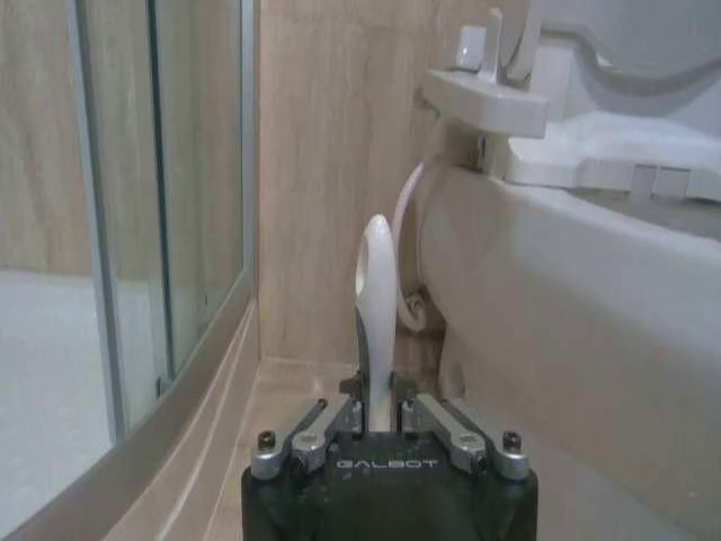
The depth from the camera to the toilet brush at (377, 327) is 183 mm.
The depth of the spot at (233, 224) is 758 mm.
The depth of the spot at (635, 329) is 299 mm.
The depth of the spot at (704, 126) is 506 mm.
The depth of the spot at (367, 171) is 827 mm.
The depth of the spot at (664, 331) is 281 mm.
